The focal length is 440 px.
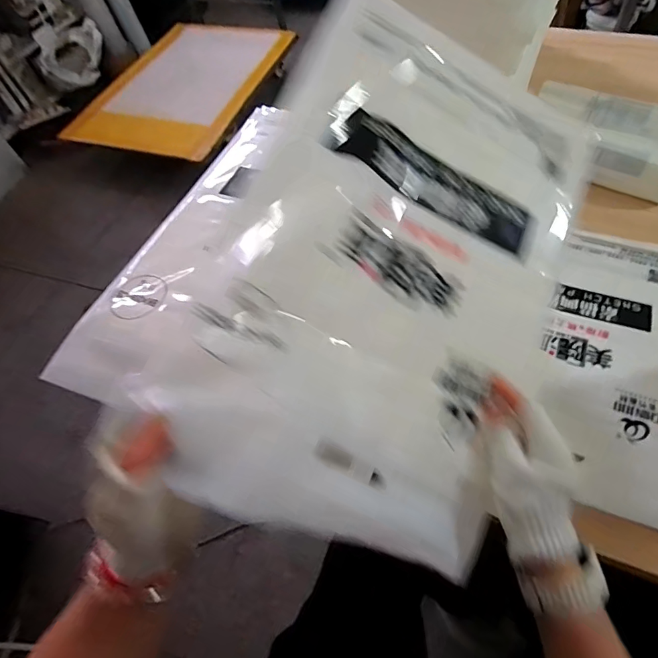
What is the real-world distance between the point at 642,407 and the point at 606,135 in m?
0.475

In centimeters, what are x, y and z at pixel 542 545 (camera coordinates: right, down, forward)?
(15.6, 15.5, 31.5)

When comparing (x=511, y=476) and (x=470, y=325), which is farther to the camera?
(x=470, y=325)

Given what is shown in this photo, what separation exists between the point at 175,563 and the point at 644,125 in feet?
3.148

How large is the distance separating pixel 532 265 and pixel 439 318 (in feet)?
0.377

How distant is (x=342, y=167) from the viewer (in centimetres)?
34.2

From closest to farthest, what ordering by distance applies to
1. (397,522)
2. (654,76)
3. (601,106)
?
(397,522), (601,106), (654,76)

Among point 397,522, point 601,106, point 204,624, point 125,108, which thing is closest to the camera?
point 397,522

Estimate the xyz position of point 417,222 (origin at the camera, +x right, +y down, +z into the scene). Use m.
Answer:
(0.078, -0.093, 0.365)

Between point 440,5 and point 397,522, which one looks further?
point 440,5

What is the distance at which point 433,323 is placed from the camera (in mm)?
359

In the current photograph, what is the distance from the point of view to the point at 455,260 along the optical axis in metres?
0.370

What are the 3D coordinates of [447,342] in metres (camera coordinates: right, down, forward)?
(0.101, 0.010, 0.360)

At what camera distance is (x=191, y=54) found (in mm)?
2176

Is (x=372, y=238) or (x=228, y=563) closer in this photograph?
(x=372, y=238)

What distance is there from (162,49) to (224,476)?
265.5 centimetres

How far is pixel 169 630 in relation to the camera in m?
1.214

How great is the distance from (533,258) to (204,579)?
1253 millimetres

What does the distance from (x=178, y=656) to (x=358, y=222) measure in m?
1.301

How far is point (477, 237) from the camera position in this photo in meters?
0.378

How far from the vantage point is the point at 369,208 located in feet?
1.146

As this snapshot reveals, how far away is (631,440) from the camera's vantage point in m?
0.531

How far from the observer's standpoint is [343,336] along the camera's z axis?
0.328 meters
